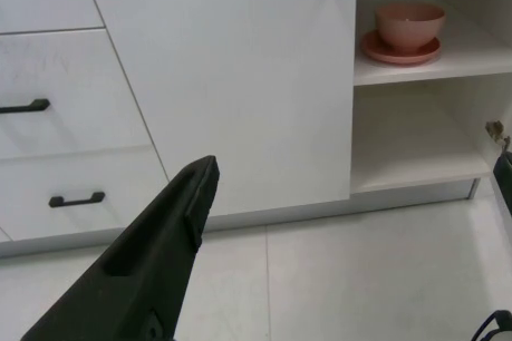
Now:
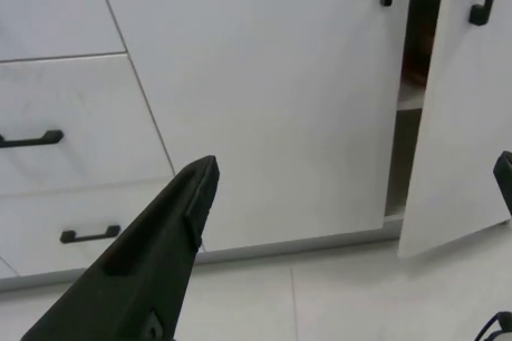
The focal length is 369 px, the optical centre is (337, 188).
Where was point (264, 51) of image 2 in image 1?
[228, 28]
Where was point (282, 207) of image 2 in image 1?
[253, 177]
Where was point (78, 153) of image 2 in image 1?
[64, 121]
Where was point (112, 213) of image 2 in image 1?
[97, 180]
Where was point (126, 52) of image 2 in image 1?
[104, 28]
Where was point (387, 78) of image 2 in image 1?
[342, 55]
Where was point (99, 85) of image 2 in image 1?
[81, 57]
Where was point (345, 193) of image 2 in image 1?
[311, 164]
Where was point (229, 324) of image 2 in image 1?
[205, 287]
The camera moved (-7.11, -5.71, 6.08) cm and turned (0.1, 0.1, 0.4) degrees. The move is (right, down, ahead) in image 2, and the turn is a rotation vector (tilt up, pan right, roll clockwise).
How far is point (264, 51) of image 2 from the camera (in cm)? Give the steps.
Match in image 1: (228, 28)
Lens distortion: small
With the camera's turn undone = (228, 28) rotated by (-0.1, -0.1, -0.4) degrees = (226, 29)
Shift in x = 226 − 264 = -38 px
Pixels from centre = 226 − 337 = -111 px
Depth = (focal length × move right − pixels from centre × move ahead) ÷ shift = (369 × (-7.11) − (-111) × 6.08) ÷ (-38) = (-2623.59 − (-674.88)) ÷ (-38) = -1948.71 ÷ (-38) = 51.3 cm
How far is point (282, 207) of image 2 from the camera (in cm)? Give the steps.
Match in image 1: (253, 177)
Lens distortion: small
With the camera's turn undone = (253, 177) rotated by (-0.1, -0.1, -0.4) degrees = (252, 178)
Shift in x = 252 − 282 = -30 px
Pixels from centre = 252 − 337 = -85 px
Depth = (focal length × move right − pixels from centre × move ahead) ÷ shift = (369 × (-7.11) − (-85) × 6.08) ÷ (-30) = (-2623.59 − (-516.8)) ÷ (-30) = -2106.79 ÷ (-30) = 70.2 cm
